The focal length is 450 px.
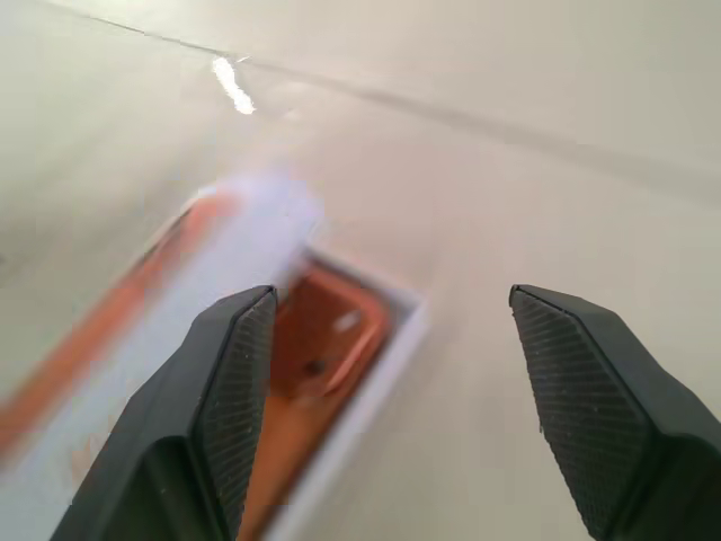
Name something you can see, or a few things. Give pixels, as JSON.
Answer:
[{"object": "phone", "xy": [329, 334]}, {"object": "raised lid", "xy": [242, 231]}]

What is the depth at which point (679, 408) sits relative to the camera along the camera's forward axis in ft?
0.197

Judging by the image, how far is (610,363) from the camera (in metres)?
0.067

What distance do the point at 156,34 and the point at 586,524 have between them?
0.470 meters

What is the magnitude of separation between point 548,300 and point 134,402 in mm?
75

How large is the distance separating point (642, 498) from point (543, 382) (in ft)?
0.094

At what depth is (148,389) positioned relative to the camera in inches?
2.54

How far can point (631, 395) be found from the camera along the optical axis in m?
0.062

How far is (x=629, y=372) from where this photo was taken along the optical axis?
0.065 metres

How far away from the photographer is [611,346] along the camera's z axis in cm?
7.0

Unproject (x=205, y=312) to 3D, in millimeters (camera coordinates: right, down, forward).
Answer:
(-28, 8, 82)

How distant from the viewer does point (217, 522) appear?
0.065 meters

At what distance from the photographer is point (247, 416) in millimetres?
77

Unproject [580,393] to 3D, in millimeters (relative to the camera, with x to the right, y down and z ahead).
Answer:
(37, 20, 73)

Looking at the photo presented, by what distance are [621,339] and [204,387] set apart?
0.214 ft
